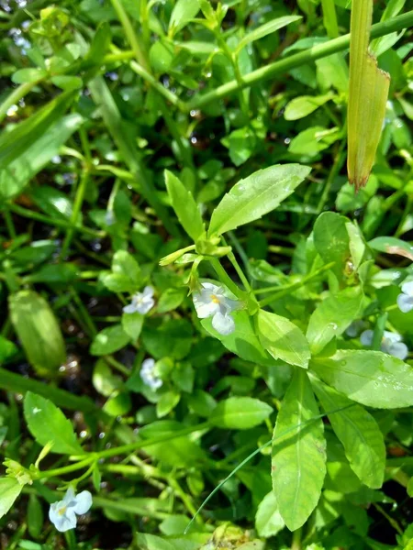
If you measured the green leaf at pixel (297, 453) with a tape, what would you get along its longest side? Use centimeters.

2.7 centimeters, roughly.

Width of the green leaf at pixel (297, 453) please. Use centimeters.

0.9 centimeters wide.

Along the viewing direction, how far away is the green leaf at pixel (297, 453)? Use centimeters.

14.4 centimeters or so.

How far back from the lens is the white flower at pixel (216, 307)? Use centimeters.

Roughly 13.6 centimeters.

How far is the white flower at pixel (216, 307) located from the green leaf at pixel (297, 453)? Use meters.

It's about 0.029 meters.

